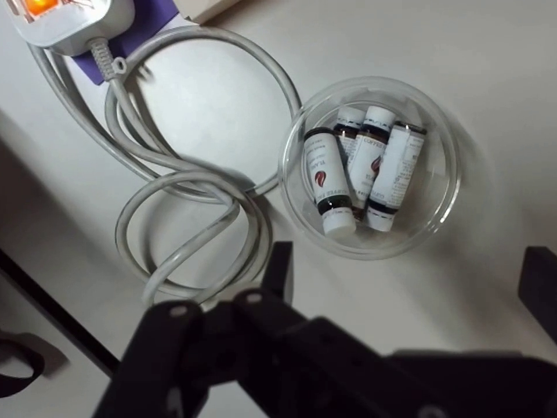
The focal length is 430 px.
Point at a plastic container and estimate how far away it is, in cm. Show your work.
Position in the image: (365, 92)
Edges: (364, 77), (374, 259)
Size in pixels = sqrt((374 - 364)^2 + (259 - 77)^2) = 182 px
Real size ≈ 14.5 cm
Distance from the camera = focal length * real size / size in pixels = 430 * 14.5 / 182 = 34.3 cm
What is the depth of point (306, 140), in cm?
31.3
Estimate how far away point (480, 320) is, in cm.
37.0
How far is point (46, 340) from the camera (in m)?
0.38
